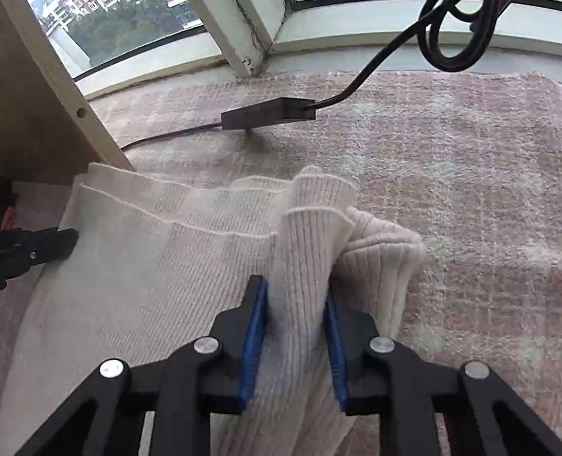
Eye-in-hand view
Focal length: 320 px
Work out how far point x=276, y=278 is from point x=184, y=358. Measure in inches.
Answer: 1.8
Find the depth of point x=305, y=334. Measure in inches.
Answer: 4.0
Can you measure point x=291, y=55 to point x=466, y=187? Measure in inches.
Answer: 6.2
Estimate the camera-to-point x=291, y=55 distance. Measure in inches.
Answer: 8.1
